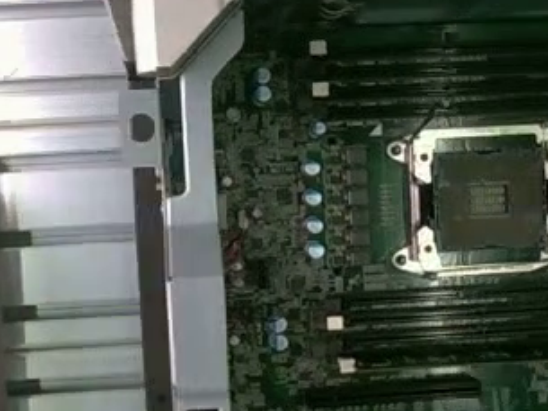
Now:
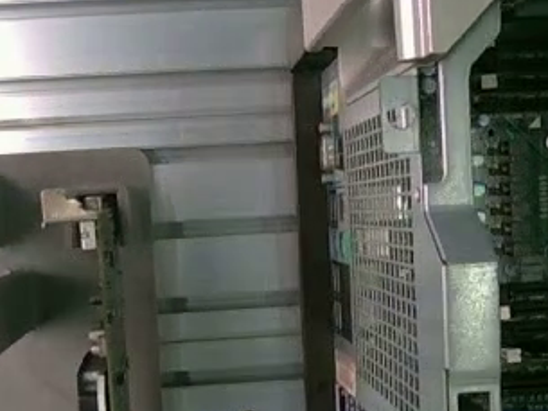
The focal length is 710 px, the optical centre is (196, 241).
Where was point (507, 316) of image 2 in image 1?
[340, 326]
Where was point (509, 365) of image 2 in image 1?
[343, 375]
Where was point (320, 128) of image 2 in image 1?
hidden
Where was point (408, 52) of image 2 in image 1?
[143, 66]
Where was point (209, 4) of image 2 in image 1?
[52, 12]
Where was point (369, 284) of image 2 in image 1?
hidden
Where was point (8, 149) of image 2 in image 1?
out of view
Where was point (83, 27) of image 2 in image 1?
out of view
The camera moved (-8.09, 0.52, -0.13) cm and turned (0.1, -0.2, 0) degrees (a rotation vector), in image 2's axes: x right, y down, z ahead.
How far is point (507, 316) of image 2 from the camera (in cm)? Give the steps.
Match in image 1: (340, 326)
Lens distortion: small
Without the rotation = (340, 326) rotated by (-0.1, 0.2, 0) degrees = (343, 327)
Shift in x = 343 - 507 = -164 px
Pixels from centre = 343 - 196 = 147 px
Depth = (focal length * move right - pixels from centre * move ahead) / shift = (710 * (-8.09) - 147 * (-0.13)) / (-164) = (-5743.9 - (-19.11)) / (-164) = -5724.79 / (-164) = 34.9 cm
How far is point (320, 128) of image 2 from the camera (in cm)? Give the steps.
Match in image 1: hidden, so can't triangulate
Estimated depth ~ 35.0 cm
